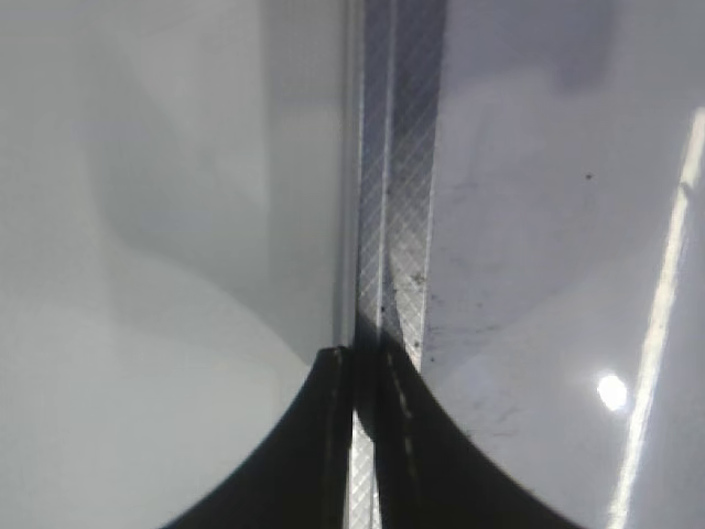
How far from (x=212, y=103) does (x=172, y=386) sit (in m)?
0.07

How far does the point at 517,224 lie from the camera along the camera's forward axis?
0.12m

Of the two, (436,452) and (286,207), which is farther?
(286,207)

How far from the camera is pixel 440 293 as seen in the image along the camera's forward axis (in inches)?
4.92

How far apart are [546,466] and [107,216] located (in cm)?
12.8

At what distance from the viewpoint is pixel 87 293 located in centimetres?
11.9

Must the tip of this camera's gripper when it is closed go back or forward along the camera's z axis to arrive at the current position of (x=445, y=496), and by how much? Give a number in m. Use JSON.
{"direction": "back", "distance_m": 0.053}

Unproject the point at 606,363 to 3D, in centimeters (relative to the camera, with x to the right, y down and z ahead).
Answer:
(6.5, 3.0, 13.9)

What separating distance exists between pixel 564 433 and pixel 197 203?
0.364ft

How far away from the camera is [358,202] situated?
115 mm

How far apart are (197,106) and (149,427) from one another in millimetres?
78

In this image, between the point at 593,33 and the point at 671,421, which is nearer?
the point at 593,33

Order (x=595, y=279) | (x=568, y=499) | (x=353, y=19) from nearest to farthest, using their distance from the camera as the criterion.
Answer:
(x=353, y=19)
(x=595, y=279)
(x=568, y=499)

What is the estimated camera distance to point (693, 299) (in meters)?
0.14

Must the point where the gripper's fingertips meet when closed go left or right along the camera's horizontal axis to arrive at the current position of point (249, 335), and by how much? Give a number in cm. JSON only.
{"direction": "left", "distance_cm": 2.7}

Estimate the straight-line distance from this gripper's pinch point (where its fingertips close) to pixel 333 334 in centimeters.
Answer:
2.0

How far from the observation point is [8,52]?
0.10 meters

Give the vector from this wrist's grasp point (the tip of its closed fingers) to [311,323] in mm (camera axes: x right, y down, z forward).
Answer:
(-13, -17, 11)

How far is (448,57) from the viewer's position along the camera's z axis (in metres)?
0.11

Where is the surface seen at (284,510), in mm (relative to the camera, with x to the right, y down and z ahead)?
(-8, 31, 63)

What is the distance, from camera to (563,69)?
0.11 meters

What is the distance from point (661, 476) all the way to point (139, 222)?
0.16 meters

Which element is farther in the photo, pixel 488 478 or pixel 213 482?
pixel 213 482

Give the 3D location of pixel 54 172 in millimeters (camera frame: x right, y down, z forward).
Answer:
(-59, -15, 109)

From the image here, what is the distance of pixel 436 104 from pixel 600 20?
0.120 feet

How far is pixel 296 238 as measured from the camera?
0.402 feet

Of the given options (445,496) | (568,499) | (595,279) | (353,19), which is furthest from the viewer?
(568,499)
